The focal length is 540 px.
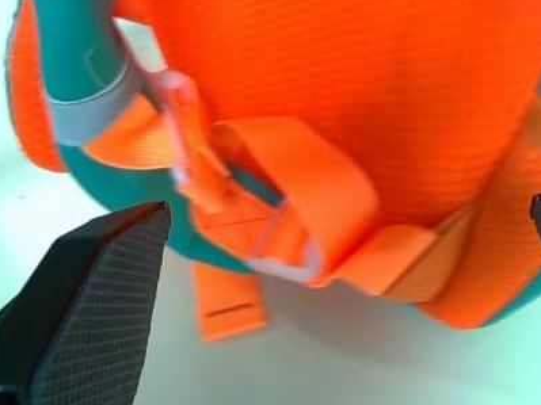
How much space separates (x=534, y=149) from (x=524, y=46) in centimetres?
2.1

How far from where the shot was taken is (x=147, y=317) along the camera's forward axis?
9.5 centimetres

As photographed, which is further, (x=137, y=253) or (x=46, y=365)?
(x=137, y=253)

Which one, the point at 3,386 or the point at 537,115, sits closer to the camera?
the point at 3,386

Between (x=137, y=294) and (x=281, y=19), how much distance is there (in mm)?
69

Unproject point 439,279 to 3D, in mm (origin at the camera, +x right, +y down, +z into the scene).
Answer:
(42, 19, 132)

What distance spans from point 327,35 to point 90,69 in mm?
50

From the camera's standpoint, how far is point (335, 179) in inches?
4.92

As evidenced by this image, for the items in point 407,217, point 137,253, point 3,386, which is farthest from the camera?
point 407,217

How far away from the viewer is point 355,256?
4.84 inches

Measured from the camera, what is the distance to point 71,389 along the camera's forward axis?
0.220 feet

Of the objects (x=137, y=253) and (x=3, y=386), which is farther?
(x=137, y=253)

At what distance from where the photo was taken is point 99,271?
74 mm

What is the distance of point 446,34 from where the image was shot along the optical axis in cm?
9.9

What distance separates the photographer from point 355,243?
0.123m

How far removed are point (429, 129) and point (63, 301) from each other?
3.10 inches

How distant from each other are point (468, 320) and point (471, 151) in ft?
0.176

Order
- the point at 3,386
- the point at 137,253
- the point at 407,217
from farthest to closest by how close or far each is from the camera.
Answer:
the point at 407,217 > the point at 137,253 > the point at 3,386

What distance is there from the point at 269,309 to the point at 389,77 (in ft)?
0.354

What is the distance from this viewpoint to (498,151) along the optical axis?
0.107 m

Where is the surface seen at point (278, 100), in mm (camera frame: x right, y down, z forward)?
(2, -26, 135)

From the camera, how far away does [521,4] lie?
88 mm

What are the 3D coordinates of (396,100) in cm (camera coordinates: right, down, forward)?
(2.8, -2.2, 11.4)
